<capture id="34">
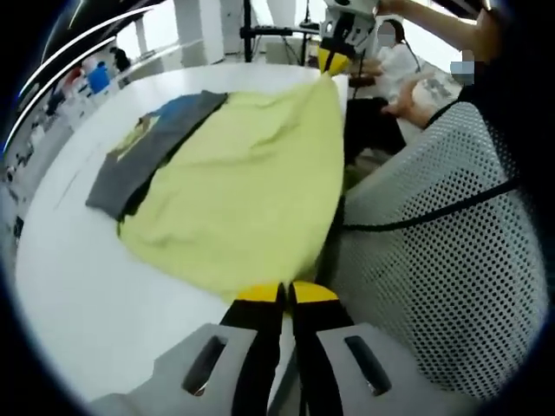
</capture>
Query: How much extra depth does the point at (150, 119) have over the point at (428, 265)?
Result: about 213 mm
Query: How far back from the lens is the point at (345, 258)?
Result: about 158 mm
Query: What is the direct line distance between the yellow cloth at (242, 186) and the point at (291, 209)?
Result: about 60 mm
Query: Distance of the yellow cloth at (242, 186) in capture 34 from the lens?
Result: about 199 mm
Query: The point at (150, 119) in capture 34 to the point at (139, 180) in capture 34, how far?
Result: about 206 mm
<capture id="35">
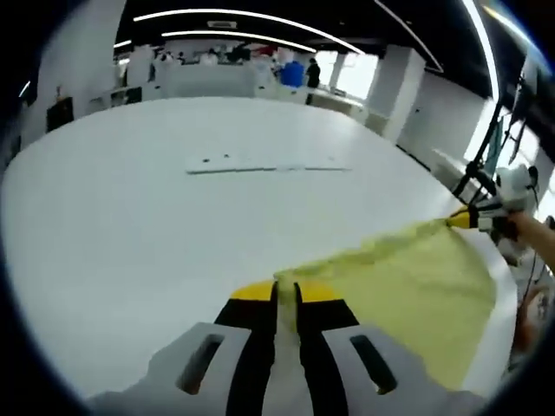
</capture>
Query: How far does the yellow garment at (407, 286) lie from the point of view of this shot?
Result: about 147 mm
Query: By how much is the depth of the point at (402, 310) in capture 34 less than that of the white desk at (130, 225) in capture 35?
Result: 50 mm
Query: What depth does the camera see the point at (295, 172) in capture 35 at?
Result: about 274 mm
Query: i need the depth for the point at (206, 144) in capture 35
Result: about 290 mm
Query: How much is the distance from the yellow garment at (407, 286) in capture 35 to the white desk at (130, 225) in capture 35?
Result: about 291 mm
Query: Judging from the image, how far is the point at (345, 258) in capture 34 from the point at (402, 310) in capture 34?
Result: about 77 mm
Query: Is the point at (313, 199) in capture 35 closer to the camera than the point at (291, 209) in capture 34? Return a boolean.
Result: false
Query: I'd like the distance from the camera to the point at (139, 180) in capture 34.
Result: about 196 mm
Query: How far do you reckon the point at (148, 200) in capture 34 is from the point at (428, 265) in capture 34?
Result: about 280 mm
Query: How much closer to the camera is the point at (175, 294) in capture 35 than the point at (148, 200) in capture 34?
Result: 76 mm
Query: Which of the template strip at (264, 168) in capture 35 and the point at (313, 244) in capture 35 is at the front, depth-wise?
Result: the point at (313, 244) in capture 35
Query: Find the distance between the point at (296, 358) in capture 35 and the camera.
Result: about 91 mm
